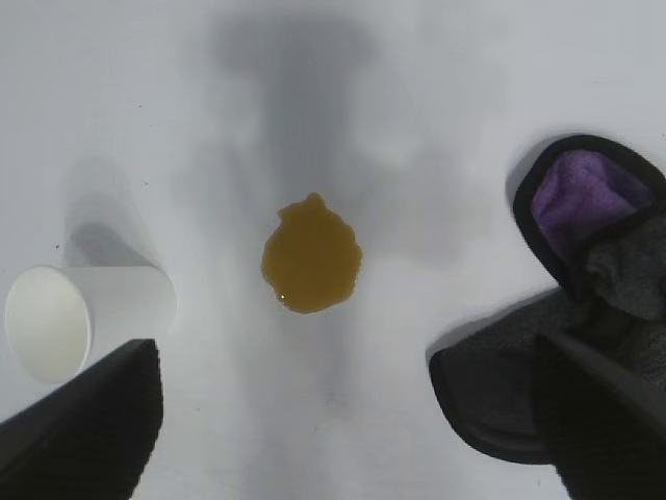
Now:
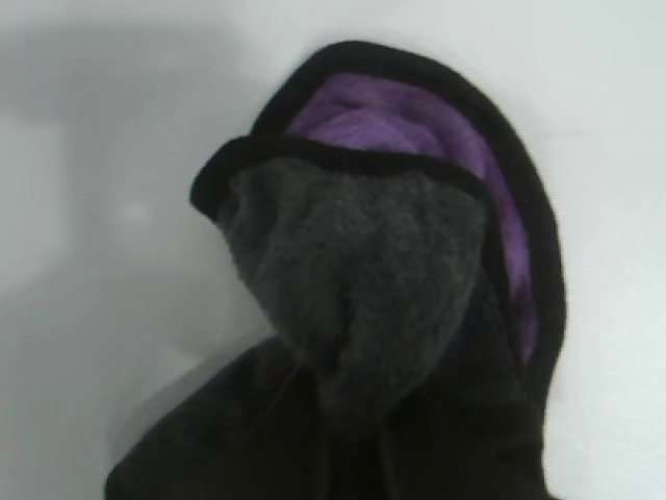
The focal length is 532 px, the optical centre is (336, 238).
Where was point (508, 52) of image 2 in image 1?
[570, 36]
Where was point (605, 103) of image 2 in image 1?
[623, 66]
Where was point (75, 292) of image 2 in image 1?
[320, 162]
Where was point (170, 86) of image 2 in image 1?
[378, 54]
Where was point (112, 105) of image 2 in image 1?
[348, 64]
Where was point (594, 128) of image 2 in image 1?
[615, 80]
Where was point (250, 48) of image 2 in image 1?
[423, 33]
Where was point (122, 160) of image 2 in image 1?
[350, 94]
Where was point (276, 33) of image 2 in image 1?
[438, 25]
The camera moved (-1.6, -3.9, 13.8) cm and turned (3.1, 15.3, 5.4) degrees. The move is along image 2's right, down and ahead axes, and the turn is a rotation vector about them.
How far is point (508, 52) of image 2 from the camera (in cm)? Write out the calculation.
In image 1: (570, 36)
Lens distortion: small
Without the rotation = (570, 36) rotated by (-3.1, -15.3, -5.4) degrees = (396, 68)
Shift in x = 396 - 508 = -112 px
Pixels from centre = 396 - 336 = 60 px
Depth = (focal length * move right - pixels from centre * move ahead) / shift = (532 * (-1.6) - 60 * 13.8) / (-112) = (-851.2 - 828) / (-112) = -1679.2 / (-112) = 15.0 cm
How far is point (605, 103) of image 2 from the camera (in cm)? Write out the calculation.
In image 1: (623, 66)
Lens distortion: small
Without the rotation = (623, 66) rotated by (-3.1, -15.3, -5.4) degrees = (443, 95)
Shift in x = 443 - 605 = -162 px
Pixels from centre = 443 - 336 = 107 px
Depth = (focal length * move right - pixels from centre * move ahead) / shift = (532 * (-1.6) - 107 * 13.8) / (-162) = (-851.2 - 1476.6) / (-162) = -2327.8 / (-162) = 14.4 cm
